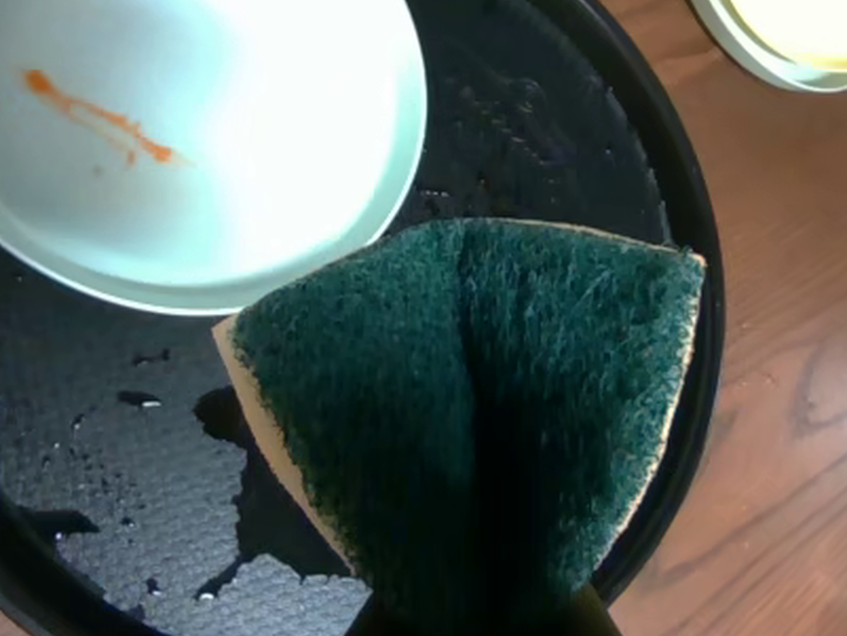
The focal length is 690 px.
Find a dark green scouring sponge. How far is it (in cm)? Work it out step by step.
Pixel: (476, 389)
Opposite edges: (312, 504), (698, 313)
Span in the image = √((698 - 312)² + (504 - 313)²) = 431 px
True span ≈ 5.0 cm
Depth = focal length · true span / span in the image = 690 · 5.0 / 431 = 8.0 cm
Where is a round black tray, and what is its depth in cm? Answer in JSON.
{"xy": [11, 463], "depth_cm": 23.7}
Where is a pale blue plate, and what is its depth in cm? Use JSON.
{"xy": [148, 115], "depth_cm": 25.5}
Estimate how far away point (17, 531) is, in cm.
23.3
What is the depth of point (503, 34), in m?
0.345
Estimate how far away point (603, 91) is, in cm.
36.6
